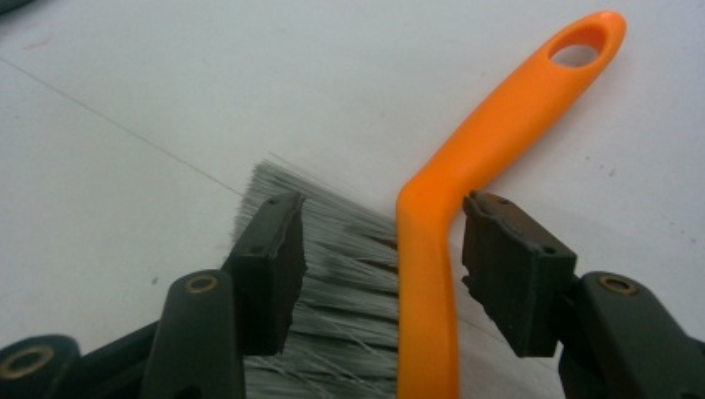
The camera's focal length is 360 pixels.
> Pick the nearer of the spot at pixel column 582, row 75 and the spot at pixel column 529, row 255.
spot at pixel column 529, row 255
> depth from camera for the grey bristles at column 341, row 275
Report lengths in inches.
4.9
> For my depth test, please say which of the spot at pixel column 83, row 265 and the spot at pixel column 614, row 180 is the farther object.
spot at pixel column 83, row 265
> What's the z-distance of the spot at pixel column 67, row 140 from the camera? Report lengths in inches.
7.5
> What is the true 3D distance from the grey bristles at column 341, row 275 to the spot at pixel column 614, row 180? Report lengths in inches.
4.1
